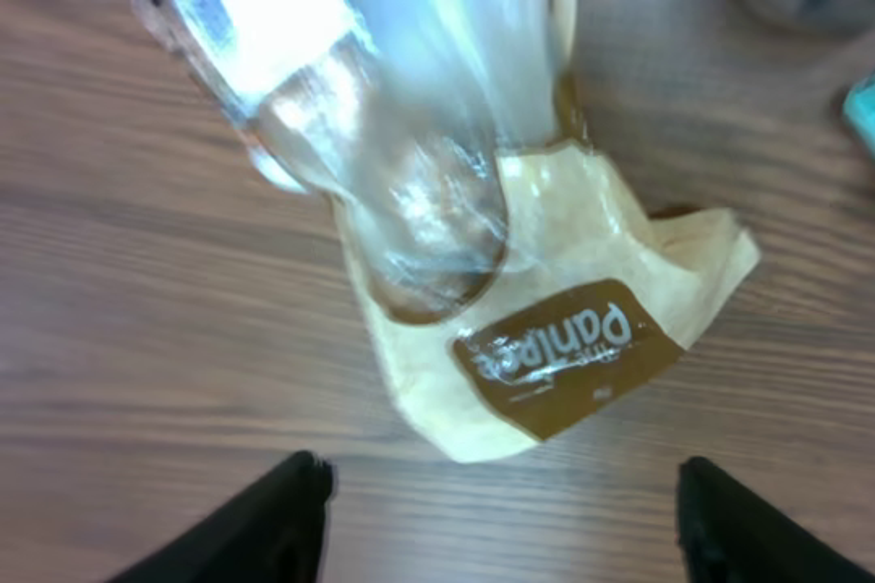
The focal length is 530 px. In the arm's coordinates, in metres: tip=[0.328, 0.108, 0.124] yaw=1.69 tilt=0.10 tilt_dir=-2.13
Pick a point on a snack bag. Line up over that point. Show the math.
Snack bag: pixel (538, 293)
Going straight down, the gripper lands at: (535, 308)
Error right in the picture ≈ 0.002 m
Error up in the picture ≈ 0.005 m
Picture right, in the arm's axes = (cos(yaw), sin(yaw)) = (cos(1.69), sin(1.69)) = (-0.119, 0.993)
Picture up, in the arm's axes = (-sin(yaw), cos(yaw)) = (-0.993, -0.119)
Move = error right · picture right + error up · picture up = 0.002 · (-0.119, 0.993) + 0.005 · (-0.993, -0.119) = (-0.005, 0.001) m
New position = tip + move = (0.328, 0.108) + (-0.005, 0.001) = (0.323, 0.109) m
Length of the move = √((-0.005)² + 0.001²) = 0.005 m
Lined up before the move (within 0.02 m)? 0.005 < 0.02, so yes
